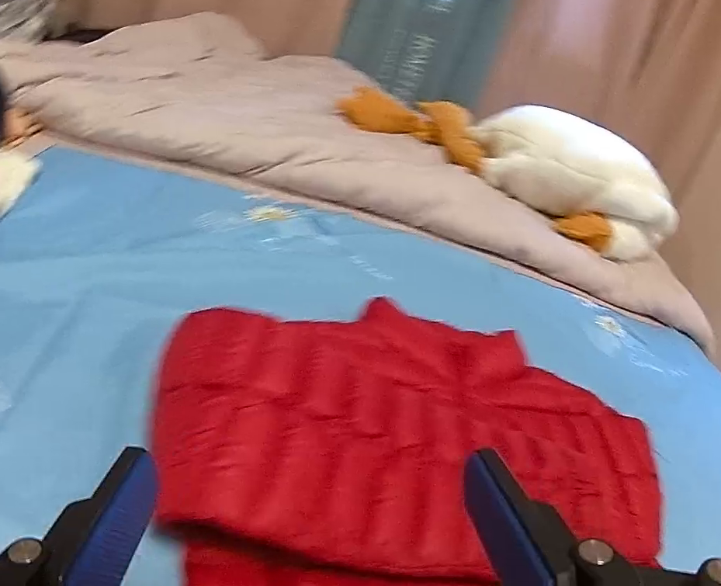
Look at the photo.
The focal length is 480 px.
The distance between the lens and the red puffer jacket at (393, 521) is 25 centimetres.
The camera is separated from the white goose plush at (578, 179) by 84 centimetres.
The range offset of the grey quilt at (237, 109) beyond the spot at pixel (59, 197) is 28 centimetres.
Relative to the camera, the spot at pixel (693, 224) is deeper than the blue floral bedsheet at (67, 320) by 102 centimetres.
